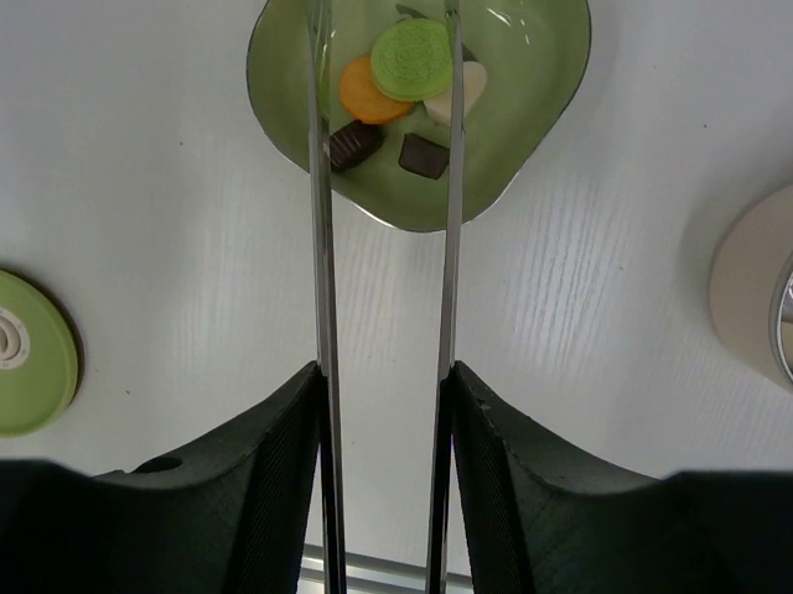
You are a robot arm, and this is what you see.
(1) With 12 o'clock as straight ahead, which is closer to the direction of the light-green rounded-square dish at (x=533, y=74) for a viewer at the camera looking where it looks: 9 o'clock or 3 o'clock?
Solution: 3 o'clock.
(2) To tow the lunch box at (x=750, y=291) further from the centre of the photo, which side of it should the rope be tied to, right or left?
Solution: Right.
